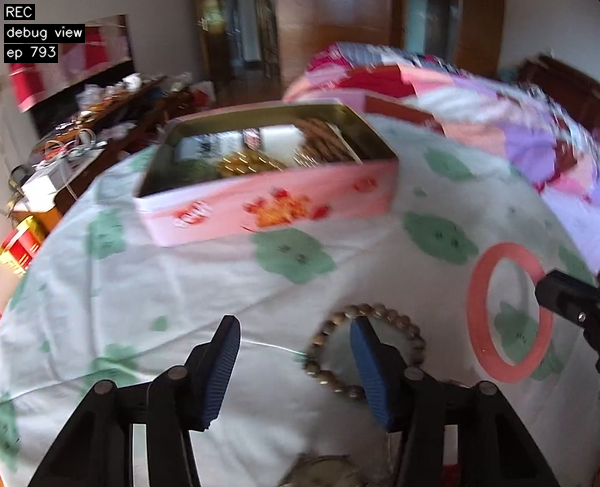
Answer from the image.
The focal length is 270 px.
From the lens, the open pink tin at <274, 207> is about 18.2 cm away.
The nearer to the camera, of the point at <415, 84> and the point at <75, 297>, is the point at <75, 297>.
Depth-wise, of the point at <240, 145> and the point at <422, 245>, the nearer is the point at <422, 245>.
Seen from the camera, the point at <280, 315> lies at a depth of 14.7 cm.
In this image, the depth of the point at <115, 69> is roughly 106.9 cm.
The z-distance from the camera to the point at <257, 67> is 355.2 cm.
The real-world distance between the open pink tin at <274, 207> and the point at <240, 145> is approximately 13.9 cm.
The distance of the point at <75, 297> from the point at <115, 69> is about 175.1 cm.
